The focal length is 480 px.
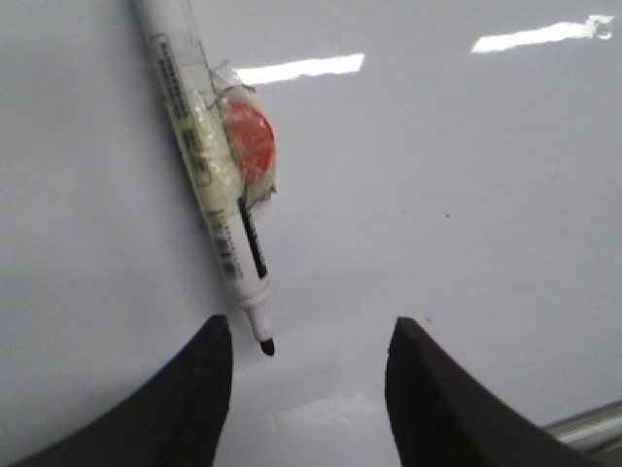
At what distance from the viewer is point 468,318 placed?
0.710 ft

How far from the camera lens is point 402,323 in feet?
0.360

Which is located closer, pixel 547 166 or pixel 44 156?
pixel 44 156

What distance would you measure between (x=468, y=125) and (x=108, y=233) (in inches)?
5.64

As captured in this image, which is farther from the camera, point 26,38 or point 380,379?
point 380,379

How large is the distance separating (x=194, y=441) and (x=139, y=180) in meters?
0.106

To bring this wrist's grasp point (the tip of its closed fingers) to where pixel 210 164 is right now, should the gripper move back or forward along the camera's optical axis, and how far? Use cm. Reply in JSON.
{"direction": "forward", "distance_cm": 3.4}

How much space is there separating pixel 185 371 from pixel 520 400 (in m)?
0.206

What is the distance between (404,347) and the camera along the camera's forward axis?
0.330ft

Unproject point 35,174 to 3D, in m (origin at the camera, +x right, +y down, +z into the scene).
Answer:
(-0.091, -0.013, 0.159)

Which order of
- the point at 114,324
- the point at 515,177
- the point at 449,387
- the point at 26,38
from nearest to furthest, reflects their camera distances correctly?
the point at 449,387, the point at 26,38, the point at 114,324, the point at 515,177

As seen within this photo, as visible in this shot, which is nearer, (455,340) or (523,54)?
(523,54)

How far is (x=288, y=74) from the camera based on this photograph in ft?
0.565

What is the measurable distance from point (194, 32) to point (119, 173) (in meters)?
0.054

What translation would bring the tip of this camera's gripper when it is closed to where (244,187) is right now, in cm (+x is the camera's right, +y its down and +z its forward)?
(-2.2, -4.2, 4.0)

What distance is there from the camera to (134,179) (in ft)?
0.548

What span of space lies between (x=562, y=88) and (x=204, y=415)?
18.9cm

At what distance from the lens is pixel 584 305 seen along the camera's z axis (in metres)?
0.232

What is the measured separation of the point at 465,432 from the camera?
0.071 m

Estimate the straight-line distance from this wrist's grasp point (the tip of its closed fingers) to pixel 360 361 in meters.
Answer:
0.098

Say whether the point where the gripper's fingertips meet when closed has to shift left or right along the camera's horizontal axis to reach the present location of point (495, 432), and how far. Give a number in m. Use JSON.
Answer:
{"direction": "right", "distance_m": 0.027}

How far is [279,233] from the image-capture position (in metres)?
0.184

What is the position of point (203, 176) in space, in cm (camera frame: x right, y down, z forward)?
(-3.4, -1.2, 15.1)

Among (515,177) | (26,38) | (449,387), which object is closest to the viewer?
(449,387)

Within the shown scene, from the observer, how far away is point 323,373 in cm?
20.3

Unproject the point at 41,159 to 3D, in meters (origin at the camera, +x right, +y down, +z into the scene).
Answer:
(-0.088, -0.018, 0.158)

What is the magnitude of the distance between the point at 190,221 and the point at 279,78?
0.061 meters
